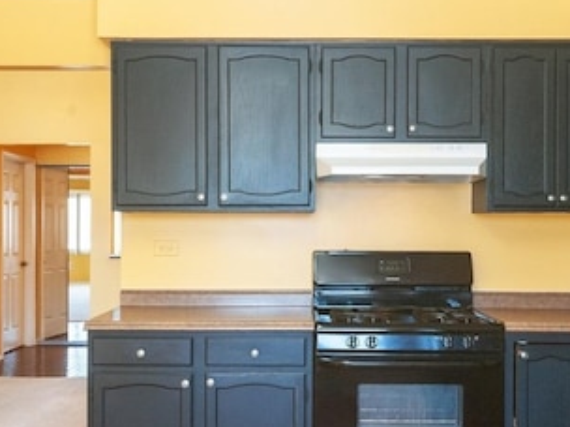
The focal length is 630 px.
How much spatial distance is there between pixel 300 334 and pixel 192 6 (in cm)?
161

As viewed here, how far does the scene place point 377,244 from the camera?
3.17 metres

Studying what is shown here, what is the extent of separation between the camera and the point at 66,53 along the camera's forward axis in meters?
3.23

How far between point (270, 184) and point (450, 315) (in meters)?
1.00

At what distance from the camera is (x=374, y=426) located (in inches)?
100

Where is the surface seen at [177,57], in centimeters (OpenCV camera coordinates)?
(-50, -72, 294)

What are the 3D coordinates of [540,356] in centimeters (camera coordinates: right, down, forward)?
(106, 59, 257)

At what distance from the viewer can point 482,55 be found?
2.92m

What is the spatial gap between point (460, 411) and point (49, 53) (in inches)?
102

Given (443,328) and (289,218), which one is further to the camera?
(289,218)

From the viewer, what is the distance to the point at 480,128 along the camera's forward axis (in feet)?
9.49

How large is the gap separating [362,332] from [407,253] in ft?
2.16

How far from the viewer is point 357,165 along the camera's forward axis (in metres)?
2.84

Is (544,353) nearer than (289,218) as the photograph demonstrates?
Yes

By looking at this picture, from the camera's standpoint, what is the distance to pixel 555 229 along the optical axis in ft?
10.4

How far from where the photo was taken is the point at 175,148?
2.92 metres

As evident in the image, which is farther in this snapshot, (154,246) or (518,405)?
(154,246)

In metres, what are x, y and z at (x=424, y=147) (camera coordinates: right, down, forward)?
(0.64, -0.30, 2.88)

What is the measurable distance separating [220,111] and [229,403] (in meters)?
1.30

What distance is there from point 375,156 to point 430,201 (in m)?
0.50

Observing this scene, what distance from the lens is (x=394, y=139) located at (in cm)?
290
